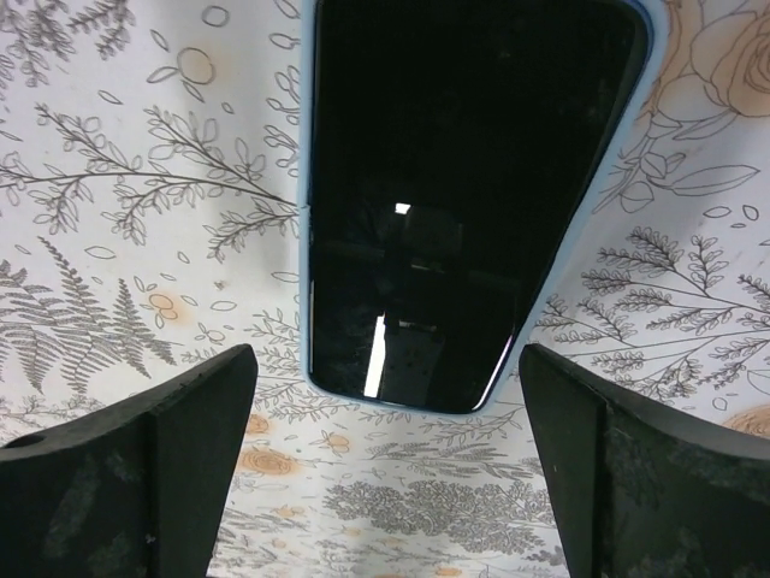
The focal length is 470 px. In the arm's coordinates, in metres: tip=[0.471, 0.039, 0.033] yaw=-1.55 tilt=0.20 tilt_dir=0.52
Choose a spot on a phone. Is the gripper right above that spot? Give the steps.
Phone: at (461, 119)
Going straight down, the gripper lands at: (388, 324)
Offset right in the picture ≈ 0.018 m
Offset up in the picture ≈ 0.070 m
Picture right, in the arm's axes = (cos(yaw), sin(yaw)) = (cos(-1.55), sin(-1.55)) = (0.021, -1.000)
Picture up, in the arm's axes = (-sin(yaw), cos(yaw)) = (1.000, 0.021)
Move = offset right × picture right + offset up × picture up = 0.018 × (0.021, -1.000) + 0.070 × (1.000, 0.021) = (0.070, -0.017) m
New position = tip + move = (0.471, 0.039) + (0.070, -0.017) = (0.541, 0.022) m
Distance to move = √(0.070² + (-0.017)²) = 0.072 m
Lined up (within 0.02 m)? 0.072 ≥ 0.02, so no
